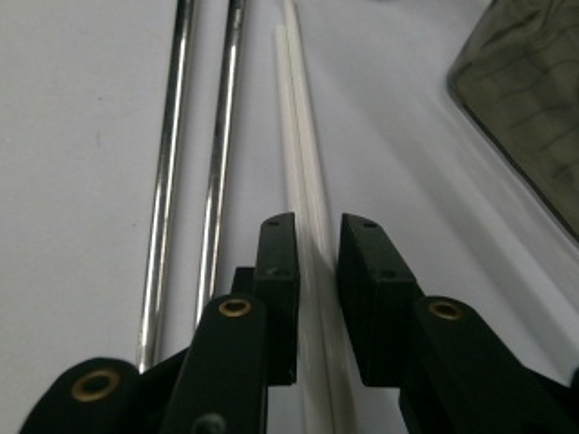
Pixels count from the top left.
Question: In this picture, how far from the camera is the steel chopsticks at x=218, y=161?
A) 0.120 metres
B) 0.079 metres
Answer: A

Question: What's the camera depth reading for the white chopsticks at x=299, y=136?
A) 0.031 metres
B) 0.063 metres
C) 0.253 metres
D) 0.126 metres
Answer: D

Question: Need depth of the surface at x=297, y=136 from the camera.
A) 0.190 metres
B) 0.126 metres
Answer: B

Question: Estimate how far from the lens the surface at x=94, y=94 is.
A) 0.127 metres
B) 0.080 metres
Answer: A

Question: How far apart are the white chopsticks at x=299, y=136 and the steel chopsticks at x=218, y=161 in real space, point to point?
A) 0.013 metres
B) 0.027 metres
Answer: B

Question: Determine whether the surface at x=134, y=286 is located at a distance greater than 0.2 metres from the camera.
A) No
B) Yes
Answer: A

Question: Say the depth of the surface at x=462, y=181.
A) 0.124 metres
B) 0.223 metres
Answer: A

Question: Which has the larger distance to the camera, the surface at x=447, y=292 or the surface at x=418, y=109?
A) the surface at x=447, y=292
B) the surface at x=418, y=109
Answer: B

